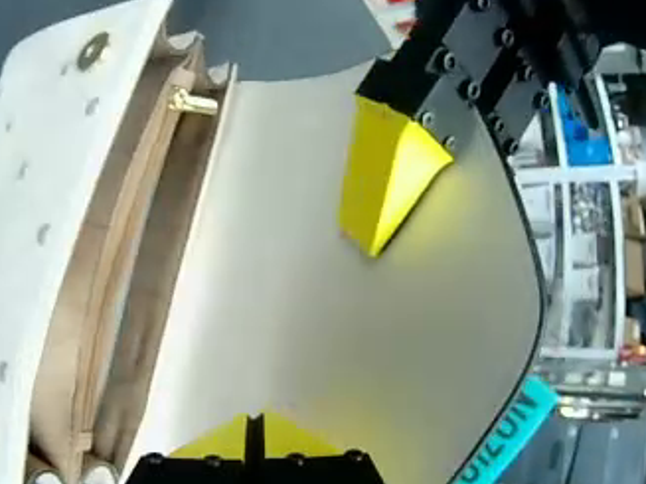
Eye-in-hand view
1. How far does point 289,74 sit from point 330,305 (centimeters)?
About 37.0cm.
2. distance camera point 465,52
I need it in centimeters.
About 10.7cm from the camera.
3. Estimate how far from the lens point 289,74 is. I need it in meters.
Roughly 0.436m.
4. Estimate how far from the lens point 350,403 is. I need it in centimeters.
11.6cm from the camera.
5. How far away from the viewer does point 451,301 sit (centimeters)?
Roughly 10.9cm.
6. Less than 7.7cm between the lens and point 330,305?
no
